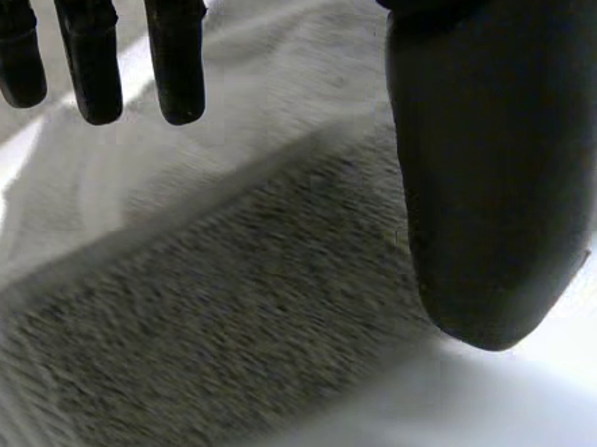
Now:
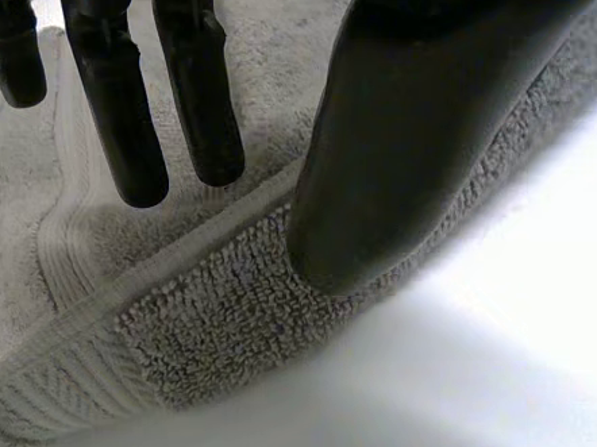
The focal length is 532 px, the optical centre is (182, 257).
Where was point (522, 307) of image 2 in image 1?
out of view
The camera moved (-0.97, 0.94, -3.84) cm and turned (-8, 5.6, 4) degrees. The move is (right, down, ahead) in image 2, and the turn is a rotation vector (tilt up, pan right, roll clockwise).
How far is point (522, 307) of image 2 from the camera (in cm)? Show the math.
Same point in image 1: out of view, so can't triangulate
Estimated depth ~ 14.1 cm
